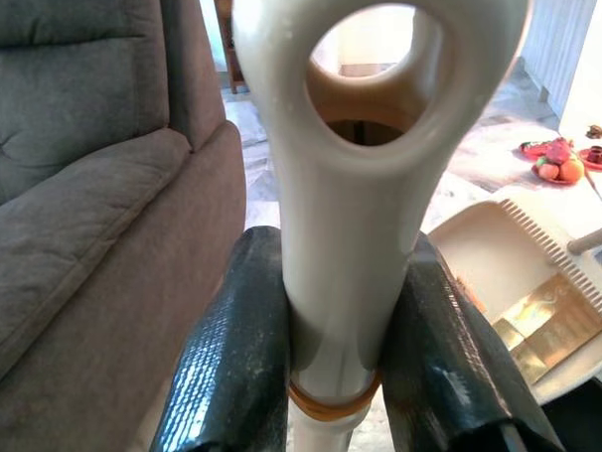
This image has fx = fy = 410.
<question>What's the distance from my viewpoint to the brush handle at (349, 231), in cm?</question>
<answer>About 5.8 cm.</answer>
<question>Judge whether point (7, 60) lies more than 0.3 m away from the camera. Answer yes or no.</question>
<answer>Yes.</answer>
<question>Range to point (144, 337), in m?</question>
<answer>About 0.721 m.</answer>
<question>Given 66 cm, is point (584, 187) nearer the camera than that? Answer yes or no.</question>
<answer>No.</answer>
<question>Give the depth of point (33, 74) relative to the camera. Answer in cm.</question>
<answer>About 80.2 cm.</answer>
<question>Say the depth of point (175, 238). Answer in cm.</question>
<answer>About 80.2 cm.</answer>
